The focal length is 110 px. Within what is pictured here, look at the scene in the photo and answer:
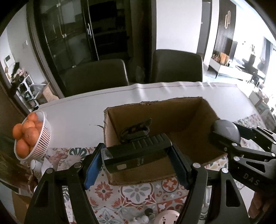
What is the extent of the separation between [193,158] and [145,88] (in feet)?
1.168

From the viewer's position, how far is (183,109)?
9.02 inches

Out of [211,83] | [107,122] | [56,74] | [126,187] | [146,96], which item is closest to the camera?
[107,122]

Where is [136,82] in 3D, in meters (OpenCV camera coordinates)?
(-0.004, -0.578, 1.702)

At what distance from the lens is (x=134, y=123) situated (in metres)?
0.241

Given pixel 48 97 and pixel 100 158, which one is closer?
pixel 100 158

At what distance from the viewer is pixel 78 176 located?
0.059 meters

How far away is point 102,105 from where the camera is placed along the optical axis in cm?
42.3

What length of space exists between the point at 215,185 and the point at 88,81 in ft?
1.955

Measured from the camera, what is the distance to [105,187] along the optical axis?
0.237 m

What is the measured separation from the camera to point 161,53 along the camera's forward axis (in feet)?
1.855

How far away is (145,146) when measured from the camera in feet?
0.325

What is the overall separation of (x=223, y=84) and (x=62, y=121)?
37.58 inches

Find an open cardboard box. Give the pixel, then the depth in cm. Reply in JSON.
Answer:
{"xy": [181, 110], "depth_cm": 23.0}

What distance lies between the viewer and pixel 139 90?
466 millimetres

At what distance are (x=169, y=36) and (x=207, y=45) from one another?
185.6 cm

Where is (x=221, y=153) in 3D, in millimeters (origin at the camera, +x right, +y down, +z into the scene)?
(182, 80, 165)

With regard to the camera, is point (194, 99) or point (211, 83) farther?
point (211, 83)
